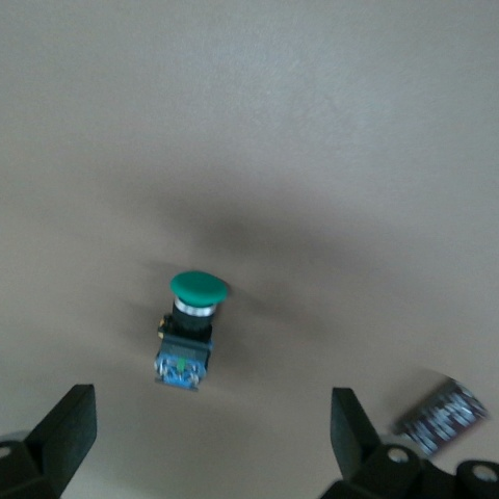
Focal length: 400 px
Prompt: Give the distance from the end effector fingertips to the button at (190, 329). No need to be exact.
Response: 11 centimeters

